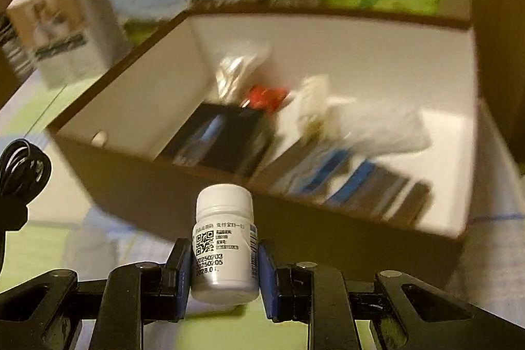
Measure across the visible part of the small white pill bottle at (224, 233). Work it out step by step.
True size ≈ 4.6 cm
Edges: (224, 184), (224, 306)
Size in the image = 306 − 184 = 122 px
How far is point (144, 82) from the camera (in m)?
0.429
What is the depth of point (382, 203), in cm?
29.2
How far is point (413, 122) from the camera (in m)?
0.350
